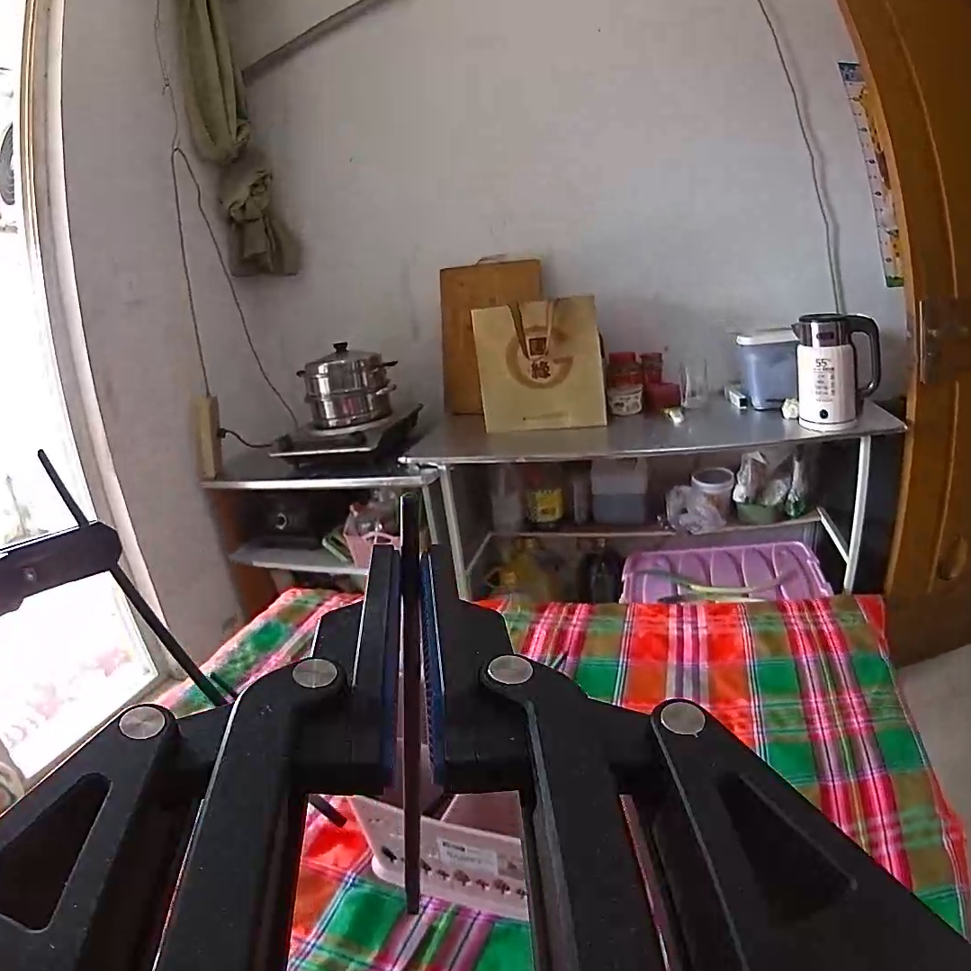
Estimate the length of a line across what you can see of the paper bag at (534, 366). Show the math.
Real size ≈ 31.0 cm
Edges: (478, 373), (601, 359)
Size in the image = √((601 - 478)² + (373 - 359)²) = 124 px
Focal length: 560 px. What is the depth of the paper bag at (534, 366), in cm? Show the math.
Distance = focal length · real size / size in the image = 560 · 31.0 / 124 = 140.0 cm
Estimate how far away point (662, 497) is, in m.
1.458
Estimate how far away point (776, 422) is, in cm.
107.9
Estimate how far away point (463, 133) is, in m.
1.514
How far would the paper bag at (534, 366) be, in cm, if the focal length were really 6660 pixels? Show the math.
Distance = focal length · real size / size in the image = 6660 · 31.0 / 124 = 1665.0 cm
